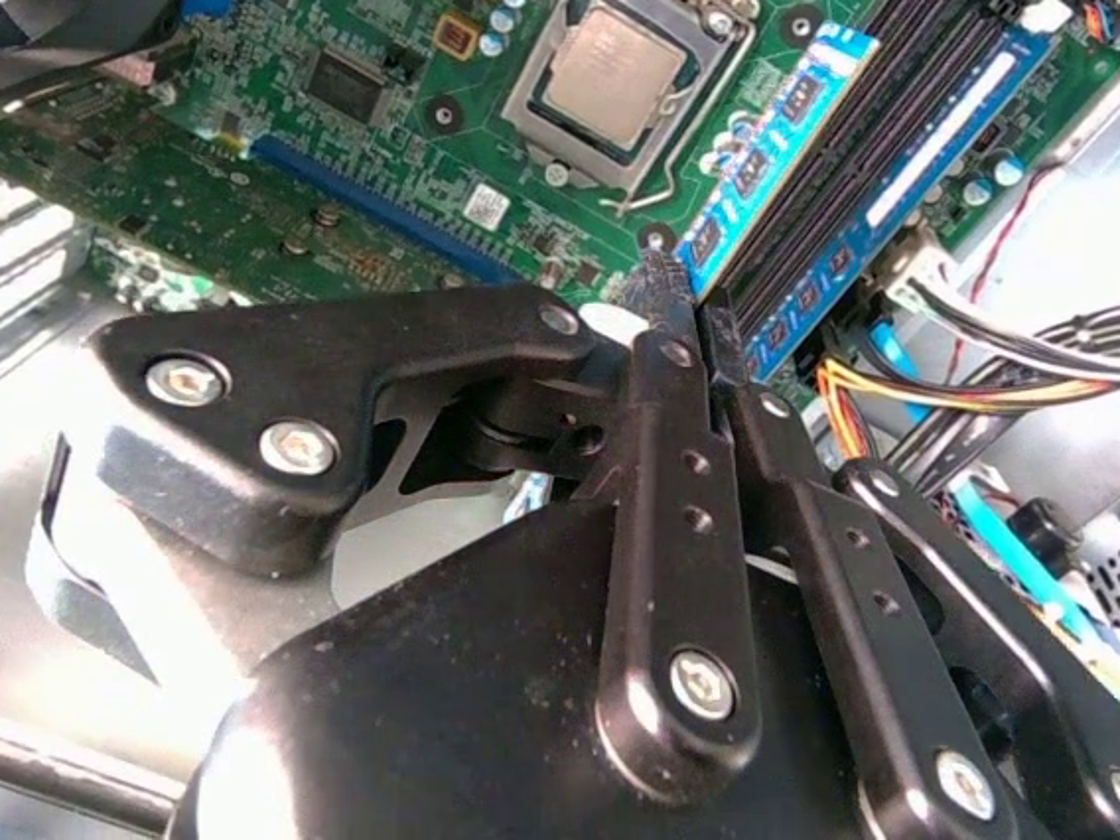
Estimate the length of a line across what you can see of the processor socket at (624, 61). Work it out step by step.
Physical size ≈ 5.0 cm
Edges: (550, 17), (706, 110)
Size in pixels = √((706 - 550)² + (110 - 17)²) = 182 px
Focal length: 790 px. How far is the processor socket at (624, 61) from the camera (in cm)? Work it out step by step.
Distance from the camera = focal length × physical size / size in pixels = 790 × 5.0 / 182 = 21.7 cm
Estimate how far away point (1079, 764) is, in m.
0.083
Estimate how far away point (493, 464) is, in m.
0.119
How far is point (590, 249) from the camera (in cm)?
25.3
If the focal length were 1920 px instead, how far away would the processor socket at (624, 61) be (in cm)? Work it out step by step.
Distance from the camera = focal length × physical size / size in pixels = 1920 × 5.0 / 182 = 52.7 cm
